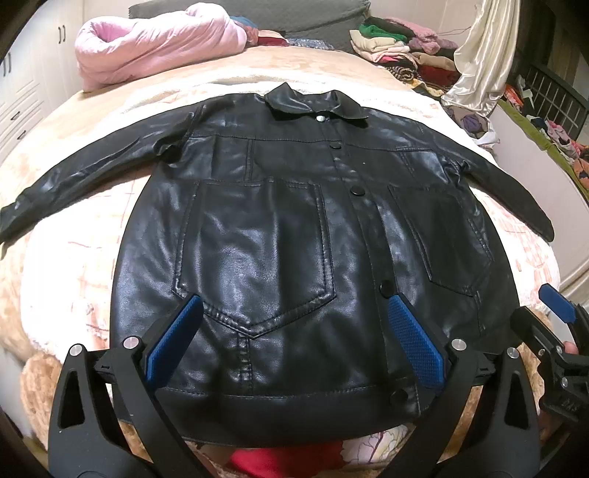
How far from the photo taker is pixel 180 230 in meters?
0.178

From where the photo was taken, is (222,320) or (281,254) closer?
(222,320)

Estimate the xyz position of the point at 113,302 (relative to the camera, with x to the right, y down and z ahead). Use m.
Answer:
(-0.147, 0.055, 0.135)

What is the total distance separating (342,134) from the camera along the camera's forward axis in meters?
0.336

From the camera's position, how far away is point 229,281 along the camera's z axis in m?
0.163

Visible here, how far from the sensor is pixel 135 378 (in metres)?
0.046

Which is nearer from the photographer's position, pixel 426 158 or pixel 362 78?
pixel 426 158

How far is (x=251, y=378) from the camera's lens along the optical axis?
12.6cm

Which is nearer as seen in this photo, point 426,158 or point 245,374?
point 245,374

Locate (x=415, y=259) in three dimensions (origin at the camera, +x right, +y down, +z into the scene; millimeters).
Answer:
(117, 24, 196)

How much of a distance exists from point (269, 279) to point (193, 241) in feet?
0.233

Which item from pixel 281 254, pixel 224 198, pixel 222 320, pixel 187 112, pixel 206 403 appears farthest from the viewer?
pixel 187 112

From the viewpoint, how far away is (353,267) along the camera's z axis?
184 mm

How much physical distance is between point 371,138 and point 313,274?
28.1 cm

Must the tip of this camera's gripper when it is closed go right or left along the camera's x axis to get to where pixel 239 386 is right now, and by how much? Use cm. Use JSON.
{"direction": "left", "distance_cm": 3.6}

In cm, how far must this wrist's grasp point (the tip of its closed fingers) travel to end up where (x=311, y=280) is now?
4.5

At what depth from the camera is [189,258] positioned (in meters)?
0.167

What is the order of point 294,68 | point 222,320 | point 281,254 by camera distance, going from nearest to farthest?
point 222,320 → point 281,254 → point 294,68

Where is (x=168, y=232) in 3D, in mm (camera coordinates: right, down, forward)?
(-108, -2, 174)

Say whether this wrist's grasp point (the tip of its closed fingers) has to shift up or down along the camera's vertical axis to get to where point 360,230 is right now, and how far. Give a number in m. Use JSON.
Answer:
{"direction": "up", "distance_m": 0.038}

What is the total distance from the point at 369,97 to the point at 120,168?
58.2 centimetres

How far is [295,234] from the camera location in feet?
0.632

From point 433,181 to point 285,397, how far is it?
1.077ft

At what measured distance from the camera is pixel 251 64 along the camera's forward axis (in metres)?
0.687

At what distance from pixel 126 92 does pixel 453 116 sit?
1889 mm

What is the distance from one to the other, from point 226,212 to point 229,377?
0.447ft

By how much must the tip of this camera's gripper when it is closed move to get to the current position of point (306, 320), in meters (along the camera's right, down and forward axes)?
(0.009, 0.028, 0.025)
